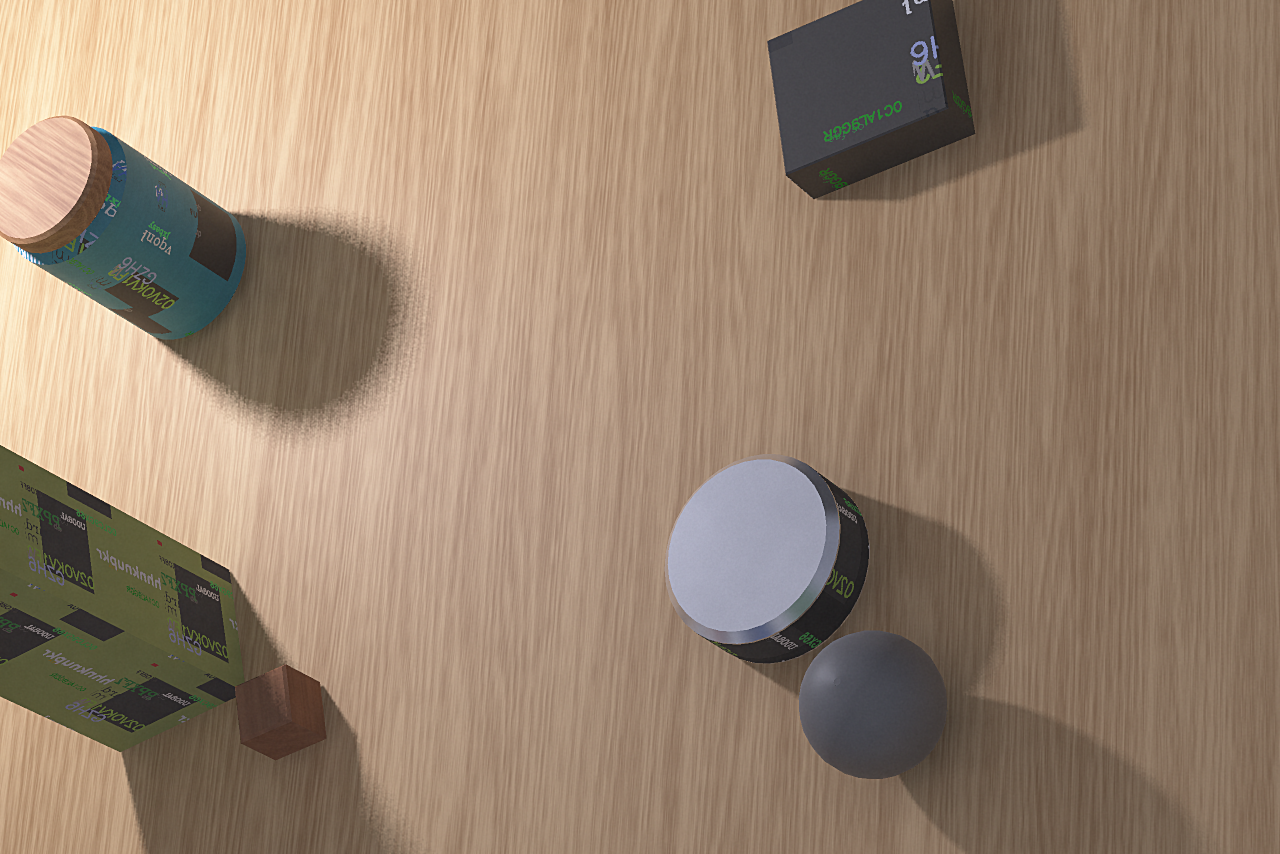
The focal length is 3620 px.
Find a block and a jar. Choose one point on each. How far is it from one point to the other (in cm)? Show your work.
Block: pixel (280, 712), depth ≈ 163.4 cm
Jar: pixel (119, 227), depth ≈ 171.4 cm
Gap across the image ≈ 23.8 cm
Depth gap = 171.4 - 163.4 = 8.0 cm
Total distance = √(gap across the image² + depth gap²) = √(23.8² + 8.0²) = 25.1 cm
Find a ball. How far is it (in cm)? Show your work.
Location: (873, 704)
Edges: (873, 630), (873, 778)
Size in pixels = 778 - 630 = 148 px
Actual size ≈ 5.9 cm
Depth = focal length × actual size / size in pixels = 3620 × 5.9 / 148 = 144.3 cm
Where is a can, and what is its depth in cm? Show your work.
Location: (767, 559)
Edges: (708, 640), (826, 479)
Size in pixels = √((826 - 708)² + (640 - 479)²) = 200 px
Actual size ≈ 8.4 cm
Depth = focal length × actual size / size in pixels = 3620 × 8.4 / 200 = 152.0 cm
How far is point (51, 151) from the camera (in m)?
1.719
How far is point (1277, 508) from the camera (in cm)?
143.5
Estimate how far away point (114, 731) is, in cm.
169.7
